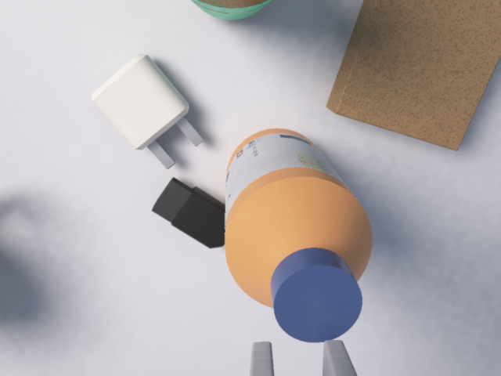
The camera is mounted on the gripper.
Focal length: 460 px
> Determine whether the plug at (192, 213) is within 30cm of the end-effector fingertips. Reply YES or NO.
YES
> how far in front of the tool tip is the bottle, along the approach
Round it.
3cm
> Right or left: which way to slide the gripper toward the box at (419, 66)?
right
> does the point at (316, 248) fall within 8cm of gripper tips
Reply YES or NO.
YES
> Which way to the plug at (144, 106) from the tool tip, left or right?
left
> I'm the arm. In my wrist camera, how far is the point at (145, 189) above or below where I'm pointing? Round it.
up 1cm
